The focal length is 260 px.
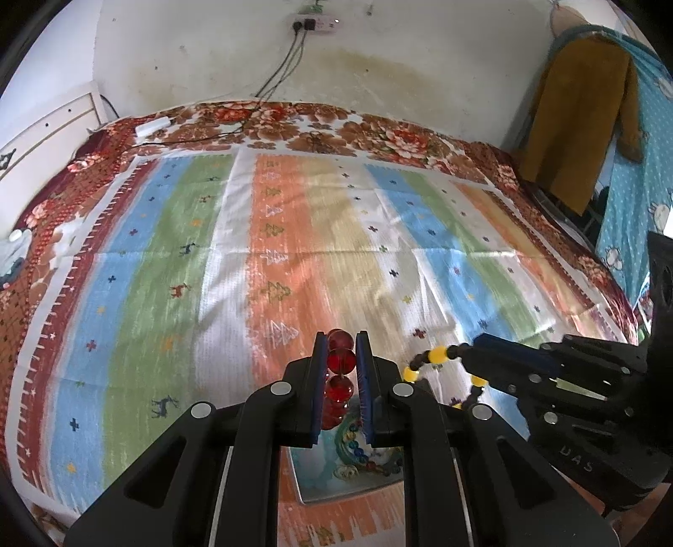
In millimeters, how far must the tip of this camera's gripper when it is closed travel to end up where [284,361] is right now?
178

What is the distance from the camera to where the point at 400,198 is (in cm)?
62.1

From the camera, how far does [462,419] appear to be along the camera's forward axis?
0.064 m

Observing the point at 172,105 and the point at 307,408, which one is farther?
the point at 172,105

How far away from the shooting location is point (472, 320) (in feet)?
1.276

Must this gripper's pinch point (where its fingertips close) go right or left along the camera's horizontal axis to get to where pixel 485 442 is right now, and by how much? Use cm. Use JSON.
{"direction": "right", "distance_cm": 3.9}

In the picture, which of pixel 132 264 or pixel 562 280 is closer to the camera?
pixel 132 264

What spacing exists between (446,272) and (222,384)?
408mm

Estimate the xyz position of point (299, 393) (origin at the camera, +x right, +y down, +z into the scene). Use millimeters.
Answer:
(-14, 38, 79)

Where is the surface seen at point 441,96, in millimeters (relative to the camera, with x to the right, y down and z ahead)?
(451, -821, 892)

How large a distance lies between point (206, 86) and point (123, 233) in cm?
77.6

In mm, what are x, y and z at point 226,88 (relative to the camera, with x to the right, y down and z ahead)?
(-450, -744, 744)

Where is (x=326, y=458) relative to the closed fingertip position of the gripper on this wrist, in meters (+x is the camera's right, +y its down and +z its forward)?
(-0.014, 0.145, 0.083)

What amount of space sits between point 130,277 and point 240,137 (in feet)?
1.989

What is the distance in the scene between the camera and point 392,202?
0.596 meters

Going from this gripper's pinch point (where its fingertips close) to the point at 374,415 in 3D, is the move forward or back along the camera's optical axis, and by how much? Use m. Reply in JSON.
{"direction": "back", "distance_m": 0.061}

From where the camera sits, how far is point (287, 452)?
0.689 feet

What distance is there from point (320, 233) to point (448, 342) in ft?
0.929

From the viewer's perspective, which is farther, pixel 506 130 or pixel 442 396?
pixel 506 130

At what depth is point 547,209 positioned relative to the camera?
886mm

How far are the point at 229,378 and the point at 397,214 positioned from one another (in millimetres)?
472

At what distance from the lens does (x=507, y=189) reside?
0.939 metres

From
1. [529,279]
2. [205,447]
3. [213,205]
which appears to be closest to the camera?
[205,447]

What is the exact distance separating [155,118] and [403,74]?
102.7cm

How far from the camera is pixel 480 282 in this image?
1.520 ft

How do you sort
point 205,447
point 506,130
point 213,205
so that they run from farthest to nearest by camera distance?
point 506,130 → point 213,205 → point 205,447

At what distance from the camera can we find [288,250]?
16.28 inches
